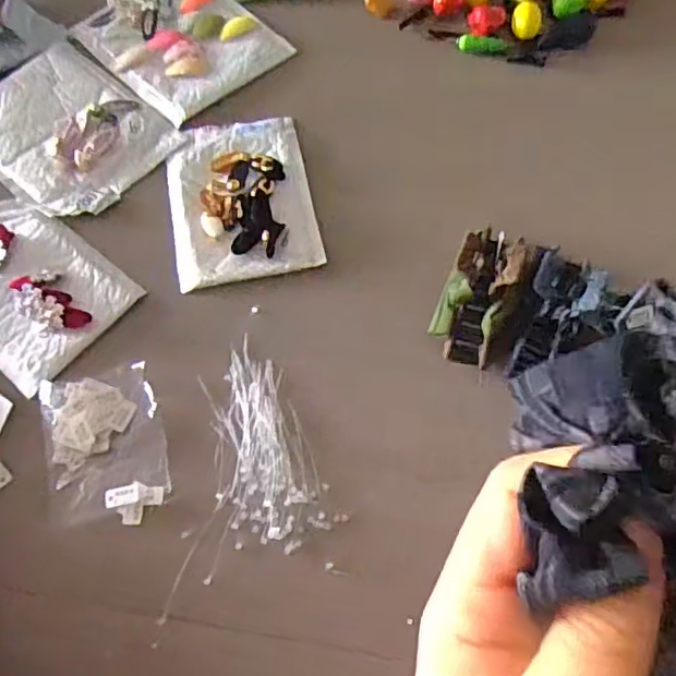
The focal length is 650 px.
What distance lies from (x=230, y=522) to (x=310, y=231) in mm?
259

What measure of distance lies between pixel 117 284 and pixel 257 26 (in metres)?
0.32

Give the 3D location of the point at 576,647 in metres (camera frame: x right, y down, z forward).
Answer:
(0.048, 0.062, 0.132)

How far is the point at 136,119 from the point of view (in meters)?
0.65

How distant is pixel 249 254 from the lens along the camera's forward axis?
0.57m

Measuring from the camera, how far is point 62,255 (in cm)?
57.3

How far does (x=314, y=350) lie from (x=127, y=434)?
16.1 centimetres

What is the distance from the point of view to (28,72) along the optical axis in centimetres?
67.1

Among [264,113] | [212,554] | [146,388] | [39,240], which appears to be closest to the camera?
[212,554]

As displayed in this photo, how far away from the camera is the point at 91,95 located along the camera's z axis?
2.156 ft

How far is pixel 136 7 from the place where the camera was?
711 mm

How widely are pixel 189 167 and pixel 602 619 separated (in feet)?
1.87

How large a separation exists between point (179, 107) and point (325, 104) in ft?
0.48

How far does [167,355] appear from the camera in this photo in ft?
1.75

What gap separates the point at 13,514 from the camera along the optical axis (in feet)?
1.57

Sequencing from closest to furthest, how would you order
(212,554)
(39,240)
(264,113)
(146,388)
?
(212,554), (146,388), (39,240), (264,113)

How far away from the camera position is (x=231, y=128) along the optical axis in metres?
0.64

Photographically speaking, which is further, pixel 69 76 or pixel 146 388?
pixel 69 76

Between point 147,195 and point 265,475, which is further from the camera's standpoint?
point 147,195

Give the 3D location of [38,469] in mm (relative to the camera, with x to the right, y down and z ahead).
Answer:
(-225, 99, 490)

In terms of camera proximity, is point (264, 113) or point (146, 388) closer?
point (146, 388)

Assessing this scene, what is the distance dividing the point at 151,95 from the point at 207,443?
0.37m

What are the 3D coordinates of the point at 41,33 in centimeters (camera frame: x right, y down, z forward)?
(-31.4, -32.3, 69.0)
